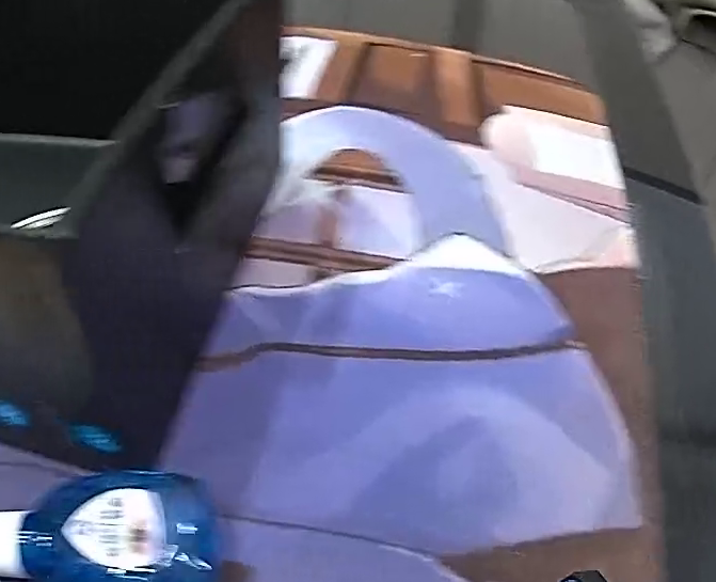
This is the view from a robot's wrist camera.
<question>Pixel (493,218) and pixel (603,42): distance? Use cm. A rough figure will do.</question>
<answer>20 cm</answer>
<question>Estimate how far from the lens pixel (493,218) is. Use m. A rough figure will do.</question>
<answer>0.21 m</answer>
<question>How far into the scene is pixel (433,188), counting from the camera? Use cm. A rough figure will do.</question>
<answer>21 cm</answer>
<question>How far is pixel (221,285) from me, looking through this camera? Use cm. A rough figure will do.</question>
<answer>16 cm</answer>
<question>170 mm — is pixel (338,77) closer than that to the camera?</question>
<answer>no</answer>
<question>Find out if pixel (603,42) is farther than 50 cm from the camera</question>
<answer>no</answer>
